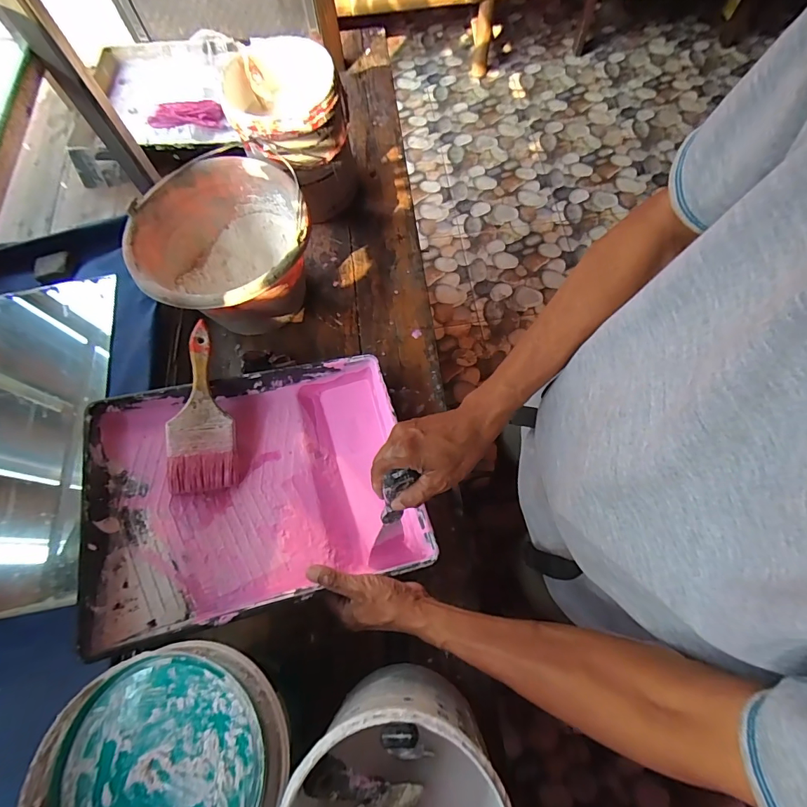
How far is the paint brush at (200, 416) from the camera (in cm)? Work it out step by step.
Edges: (200, 319), (209, 492)
True size parallel to the image plane ≈ 21.2 cm
Size in pixels = √((209 - 200)² + (492 - 319)²) = 173 px
Focal length ≈ 410 px
Depth = focal length · true size / size in pixels = 410 · 21.2 / 173 = 50.2 cm
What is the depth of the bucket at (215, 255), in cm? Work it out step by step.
Edges: (122, 241), (308, 241)
True size parallel to the image plane ≈ 27.6 cm
Size in pixels = 308 - 122 = 186 px
Depth = focal length · true size / size in pixels = 410 · 27.6 / 186 = 60.8 cm
